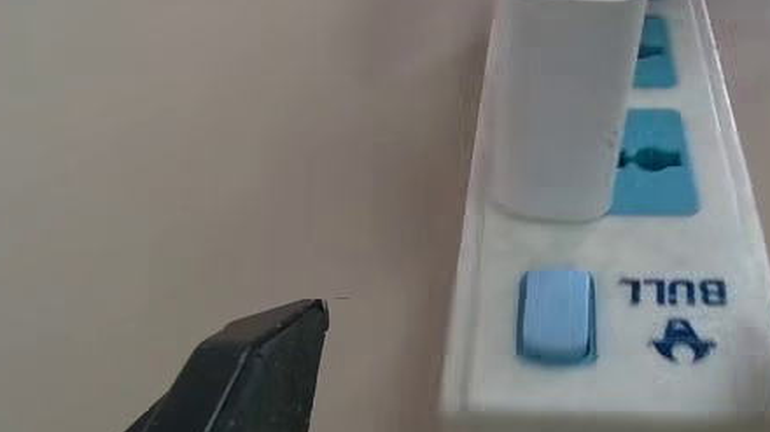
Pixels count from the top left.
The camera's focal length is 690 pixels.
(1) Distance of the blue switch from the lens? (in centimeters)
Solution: 10.8
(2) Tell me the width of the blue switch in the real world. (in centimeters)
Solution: 1.2
